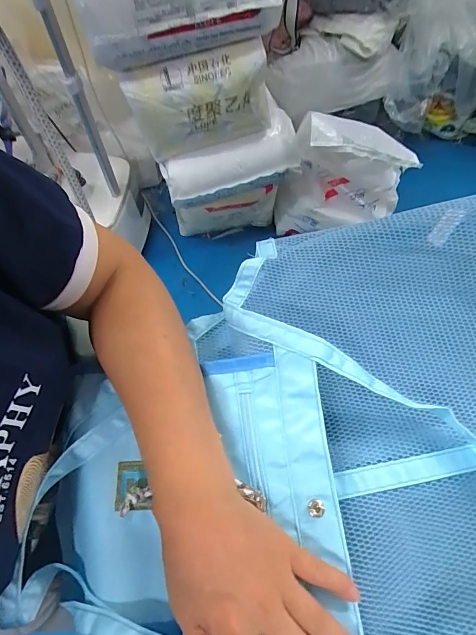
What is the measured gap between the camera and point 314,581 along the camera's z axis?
24.4 centimetres

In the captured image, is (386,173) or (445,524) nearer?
(445,524)

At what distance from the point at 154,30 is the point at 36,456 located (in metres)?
0.710

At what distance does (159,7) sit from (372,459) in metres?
0.743

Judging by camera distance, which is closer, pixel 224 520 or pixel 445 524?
pixel 224 520

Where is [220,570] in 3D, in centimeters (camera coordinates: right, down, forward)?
(-1.0, 15.5, 22.9)

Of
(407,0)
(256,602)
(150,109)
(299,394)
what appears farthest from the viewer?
(407,0)

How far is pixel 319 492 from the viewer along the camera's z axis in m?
0.271

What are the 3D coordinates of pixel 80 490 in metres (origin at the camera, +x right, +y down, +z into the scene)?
(-0.129, 0.142, 0.307)

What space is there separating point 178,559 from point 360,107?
1141mm

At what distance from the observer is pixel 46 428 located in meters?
0.272

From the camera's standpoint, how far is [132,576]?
10.94 inches

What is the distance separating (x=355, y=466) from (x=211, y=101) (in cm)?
76.0

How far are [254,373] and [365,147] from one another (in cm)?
88.9

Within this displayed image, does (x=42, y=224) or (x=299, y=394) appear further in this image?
(x=299, y=394)

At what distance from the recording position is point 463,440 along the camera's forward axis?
30.1 centimetres

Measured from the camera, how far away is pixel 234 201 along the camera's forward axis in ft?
3.515

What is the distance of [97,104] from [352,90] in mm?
696

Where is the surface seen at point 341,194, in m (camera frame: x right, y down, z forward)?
(0.310, -0.367, 1.121)

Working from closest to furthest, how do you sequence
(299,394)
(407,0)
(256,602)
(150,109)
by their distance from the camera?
1. (256,602)
2. (299,394)
3. (150,109)
4. (407,0)

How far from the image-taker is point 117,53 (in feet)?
2.234

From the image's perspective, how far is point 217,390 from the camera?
306 millimetres

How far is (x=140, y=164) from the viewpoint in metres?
1.191
